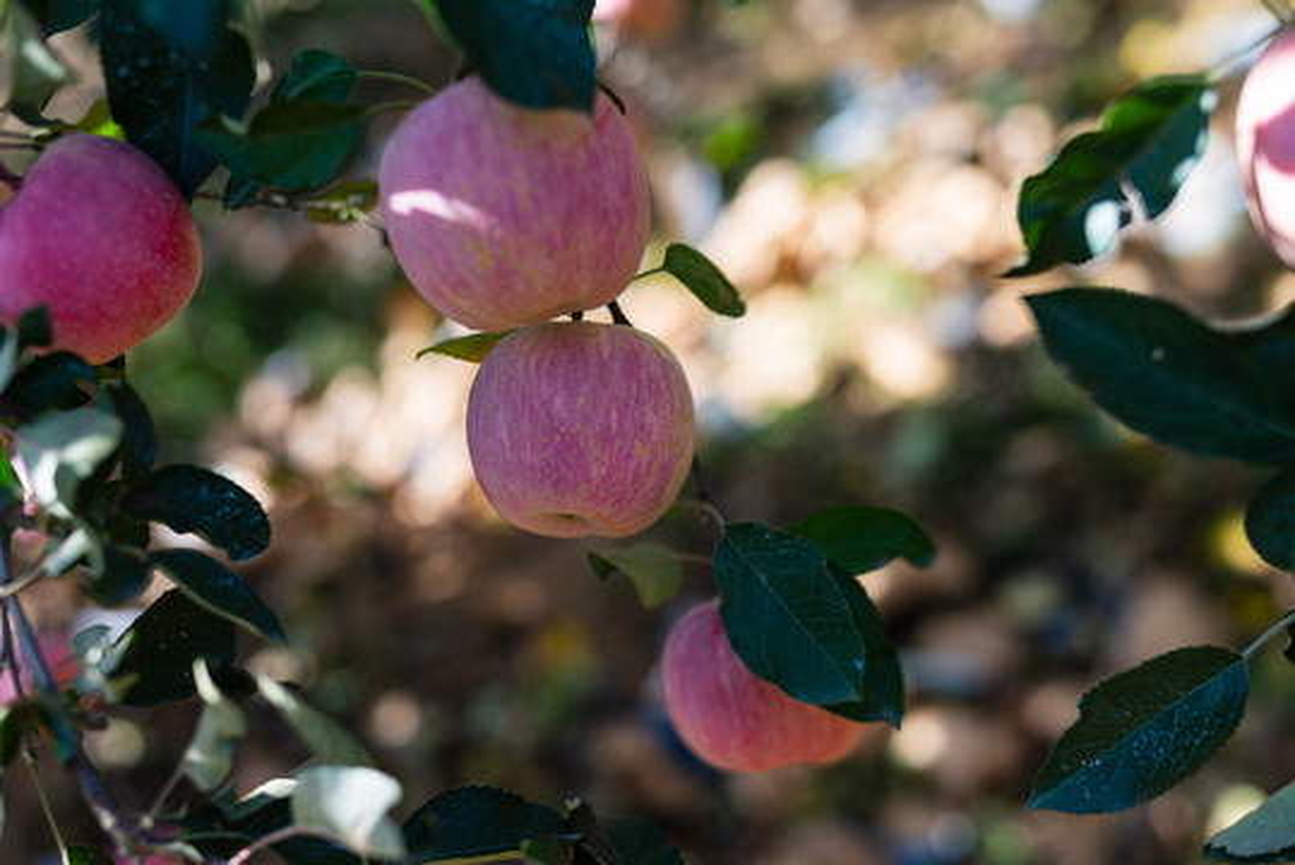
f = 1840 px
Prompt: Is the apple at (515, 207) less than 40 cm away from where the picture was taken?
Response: no

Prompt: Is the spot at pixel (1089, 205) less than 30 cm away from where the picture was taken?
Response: no

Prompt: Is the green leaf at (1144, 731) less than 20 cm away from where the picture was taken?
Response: no

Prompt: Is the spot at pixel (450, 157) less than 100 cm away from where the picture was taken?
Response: yes

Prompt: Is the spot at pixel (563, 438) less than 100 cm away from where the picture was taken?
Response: yes

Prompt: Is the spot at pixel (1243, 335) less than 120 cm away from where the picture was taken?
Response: yes

